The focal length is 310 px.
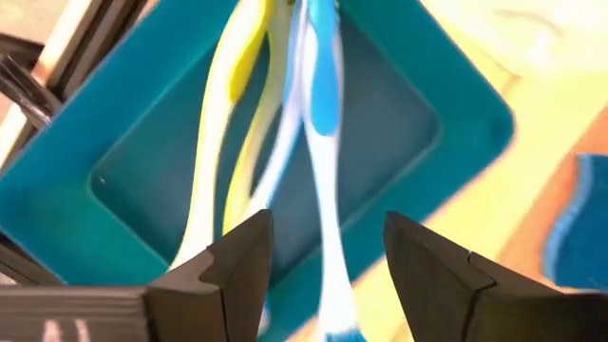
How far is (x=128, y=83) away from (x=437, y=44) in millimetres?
193

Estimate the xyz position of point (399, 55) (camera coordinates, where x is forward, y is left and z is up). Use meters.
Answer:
(0.220, -0.067, 0.085)

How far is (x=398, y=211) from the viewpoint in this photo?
214mm

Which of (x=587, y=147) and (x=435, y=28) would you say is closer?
(x=435, y=28)

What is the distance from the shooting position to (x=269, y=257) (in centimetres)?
9.5

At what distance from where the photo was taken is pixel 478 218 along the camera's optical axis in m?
0.245

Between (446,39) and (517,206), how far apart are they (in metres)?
0.155

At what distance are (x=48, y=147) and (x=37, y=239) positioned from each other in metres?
0.059

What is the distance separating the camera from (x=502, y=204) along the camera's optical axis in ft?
0.797

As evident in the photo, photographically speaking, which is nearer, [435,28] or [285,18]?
[435,28]

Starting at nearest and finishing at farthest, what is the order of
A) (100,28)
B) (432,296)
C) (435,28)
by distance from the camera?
(432,296) → (435,28) → (100,28)

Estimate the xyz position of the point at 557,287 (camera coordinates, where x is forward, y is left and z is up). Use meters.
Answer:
(0.247, -0.204, -0.092)

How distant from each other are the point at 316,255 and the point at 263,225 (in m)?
0.168

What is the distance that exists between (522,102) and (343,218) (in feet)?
0.537

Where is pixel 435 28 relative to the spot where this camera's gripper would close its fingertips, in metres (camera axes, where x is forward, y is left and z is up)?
(0.059, -0.061, 0.099)

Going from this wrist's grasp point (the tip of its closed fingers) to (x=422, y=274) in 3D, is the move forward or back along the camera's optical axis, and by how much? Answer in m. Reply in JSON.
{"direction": "back", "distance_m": 0.030}

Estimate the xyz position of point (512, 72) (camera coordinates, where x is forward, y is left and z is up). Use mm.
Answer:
(228, -155, 76)

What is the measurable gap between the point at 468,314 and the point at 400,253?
0.030m

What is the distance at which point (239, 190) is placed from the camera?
0.756 ft

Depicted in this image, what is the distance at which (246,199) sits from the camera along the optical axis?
0.233m

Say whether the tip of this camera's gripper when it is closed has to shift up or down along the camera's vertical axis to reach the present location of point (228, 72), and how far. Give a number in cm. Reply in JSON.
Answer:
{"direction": "up", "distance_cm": 7.8}

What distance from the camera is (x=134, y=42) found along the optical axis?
173 mm

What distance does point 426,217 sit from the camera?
0.605 feet

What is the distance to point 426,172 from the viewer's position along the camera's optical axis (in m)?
0.227

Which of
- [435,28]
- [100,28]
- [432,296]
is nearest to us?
[432,296]

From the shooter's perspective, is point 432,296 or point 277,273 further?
point 277,273

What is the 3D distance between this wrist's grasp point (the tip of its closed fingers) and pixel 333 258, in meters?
0.036
